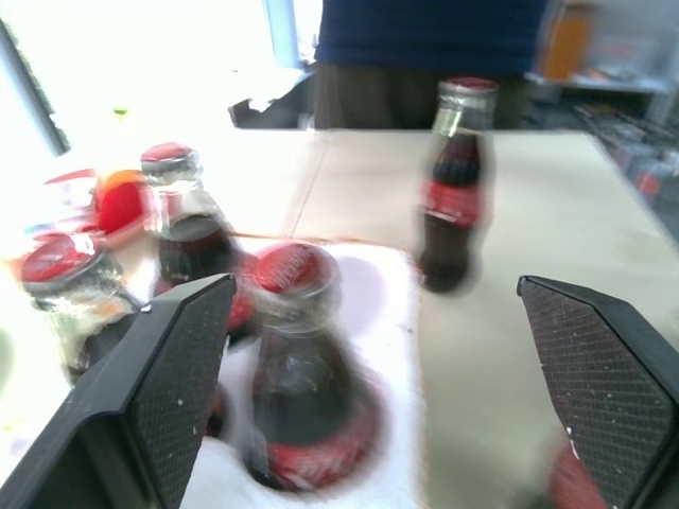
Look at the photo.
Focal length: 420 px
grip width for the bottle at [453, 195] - 4.3 cm
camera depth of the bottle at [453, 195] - 32.5 cm
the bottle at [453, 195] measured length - 17.5 cm
